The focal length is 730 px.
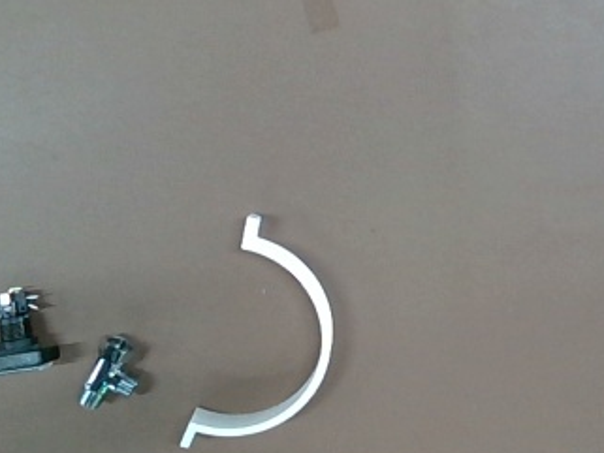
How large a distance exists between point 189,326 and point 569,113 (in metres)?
0.35

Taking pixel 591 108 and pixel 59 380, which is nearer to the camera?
pixel 591 108

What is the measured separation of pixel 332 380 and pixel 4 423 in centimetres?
26.9

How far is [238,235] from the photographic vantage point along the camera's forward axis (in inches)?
23.32

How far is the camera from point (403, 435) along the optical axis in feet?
1.98

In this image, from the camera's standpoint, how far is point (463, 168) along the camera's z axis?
56.8 centimetres

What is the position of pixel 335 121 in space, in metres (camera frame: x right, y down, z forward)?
(0.028, -0.083, 0.573)

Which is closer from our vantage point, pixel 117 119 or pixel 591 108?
pixel 591 108

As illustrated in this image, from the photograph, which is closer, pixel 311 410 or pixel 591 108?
pixel 591 108

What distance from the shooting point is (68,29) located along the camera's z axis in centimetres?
58.2

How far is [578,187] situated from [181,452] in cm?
39.1

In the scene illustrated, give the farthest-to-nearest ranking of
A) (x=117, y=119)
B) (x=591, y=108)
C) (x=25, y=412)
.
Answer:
(x=25, y=412) → (x=117, y=119) → (x=591, y=108)

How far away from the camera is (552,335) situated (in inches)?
22.82

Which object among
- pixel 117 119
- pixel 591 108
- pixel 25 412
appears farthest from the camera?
pixel 25 412

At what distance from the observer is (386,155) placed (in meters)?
0.57

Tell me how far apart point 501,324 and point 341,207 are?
0.530ft

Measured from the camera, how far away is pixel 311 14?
56.3 centimetres

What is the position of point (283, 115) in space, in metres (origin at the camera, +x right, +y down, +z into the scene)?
(-0.013, -0.087, 0.576)

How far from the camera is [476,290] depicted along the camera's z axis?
580 mm

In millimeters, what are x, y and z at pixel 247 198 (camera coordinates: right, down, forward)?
(-41, -22, 587)

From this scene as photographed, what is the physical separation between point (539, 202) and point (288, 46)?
0.762 feet

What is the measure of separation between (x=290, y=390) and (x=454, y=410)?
13.6 cm

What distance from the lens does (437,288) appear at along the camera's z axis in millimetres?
583
